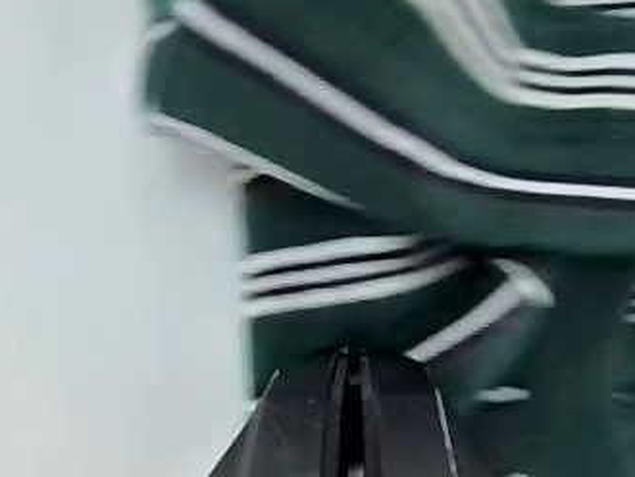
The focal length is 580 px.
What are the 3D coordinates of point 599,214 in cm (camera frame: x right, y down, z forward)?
(4.9, -0.4, 10.0)

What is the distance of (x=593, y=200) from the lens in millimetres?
100

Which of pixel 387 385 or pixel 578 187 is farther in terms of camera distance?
pixel 578 187

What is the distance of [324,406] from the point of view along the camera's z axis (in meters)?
0.071

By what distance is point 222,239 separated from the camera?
0.100 meters

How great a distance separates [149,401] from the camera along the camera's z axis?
9.8 centimetres

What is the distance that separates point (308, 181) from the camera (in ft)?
0.309

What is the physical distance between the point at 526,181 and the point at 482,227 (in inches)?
0.43

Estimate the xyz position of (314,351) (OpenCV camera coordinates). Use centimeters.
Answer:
(-0.1, 1.9, 9.5)

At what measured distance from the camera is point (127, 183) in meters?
0.102

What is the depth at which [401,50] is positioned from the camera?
0.292 ft

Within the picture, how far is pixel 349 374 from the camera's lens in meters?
0.081

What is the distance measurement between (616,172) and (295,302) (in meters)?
0.061

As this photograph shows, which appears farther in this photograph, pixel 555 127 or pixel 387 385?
pixel 555 127

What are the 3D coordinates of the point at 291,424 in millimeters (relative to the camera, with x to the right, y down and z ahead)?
(-3, 22, 68)

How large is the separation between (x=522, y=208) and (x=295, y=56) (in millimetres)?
43

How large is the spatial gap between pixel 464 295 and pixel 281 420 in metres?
0.043

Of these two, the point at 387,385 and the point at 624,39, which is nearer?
the point at 387,385

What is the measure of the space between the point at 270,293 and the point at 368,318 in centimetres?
1.7

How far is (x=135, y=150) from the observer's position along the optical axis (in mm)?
103
